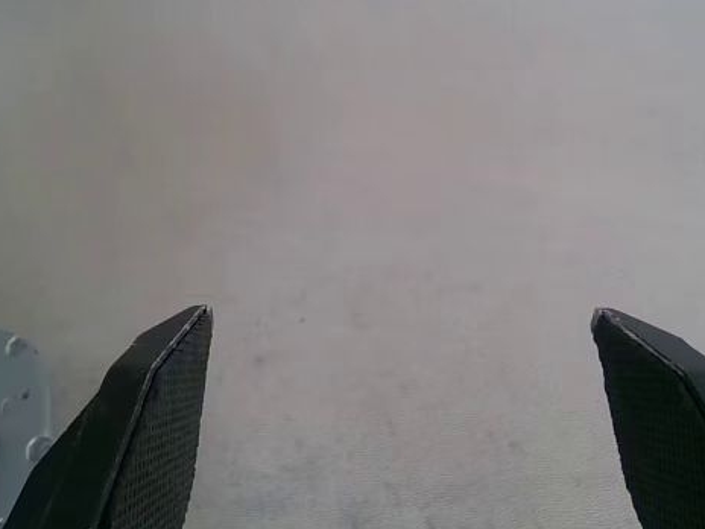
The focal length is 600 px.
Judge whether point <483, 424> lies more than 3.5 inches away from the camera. yes
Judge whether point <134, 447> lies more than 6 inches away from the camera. no
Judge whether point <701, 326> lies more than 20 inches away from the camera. no
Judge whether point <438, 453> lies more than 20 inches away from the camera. no
